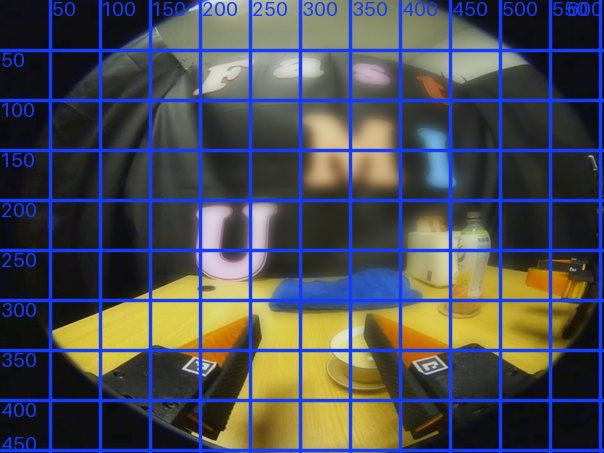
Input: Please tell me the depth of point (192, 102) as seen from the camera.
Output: Measured from the camera, point (192, 102) is 64.3 cm away.
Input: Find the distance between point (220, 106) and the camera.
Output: The picture puts point (220, 106) at a depth of 65.7 cm.
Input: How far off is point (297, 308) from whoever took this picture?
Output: From the viewpoint of this photo, point (297, 308) is 38.4 cm away.
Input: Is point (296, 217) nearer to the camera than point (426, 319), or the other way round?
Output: Looking at point (426, 319) and point (296, 217), what sits nearer the lens is point (426, 319).
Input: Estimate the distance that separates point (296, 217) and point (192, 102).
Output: The vector from point (296, 217) to point (192, 102) has a length of 77.1 cm.
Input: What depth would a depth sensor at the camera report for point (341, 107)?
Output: Point (341, 107) lies at roughly 68.4 cm from the camera.
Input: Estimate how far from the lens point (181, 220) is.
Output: The depth of point (181, 220) is 63.9 cm.
